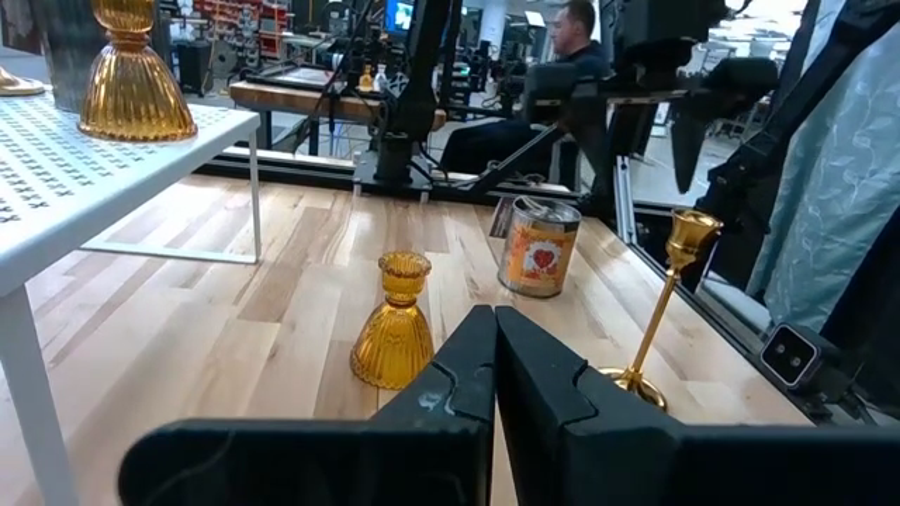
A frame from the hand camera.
### Spatially speaking, is the gripper on the right-hand side of the orange label? Answer in JSON.
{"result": false}

### If the gold candle stick holder at (695, 225) were picked up and set down at the orange label, which way would it have moved across the image: left or right? Answer in JSON.
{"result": "left"}

### to bring the gold candle stick holder at (695, 225) to the orange label, closer to camera or farther from camera? Answer in JSON.
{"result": "farther"}

